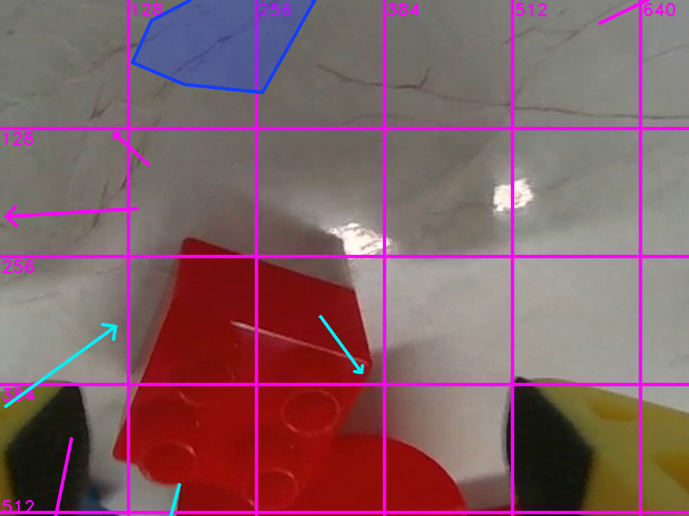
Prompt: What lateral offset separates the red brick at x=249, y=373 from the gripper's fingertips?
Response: left by 0.3 inches

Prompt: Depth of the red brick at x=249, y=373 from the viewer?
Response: 3.9 inches

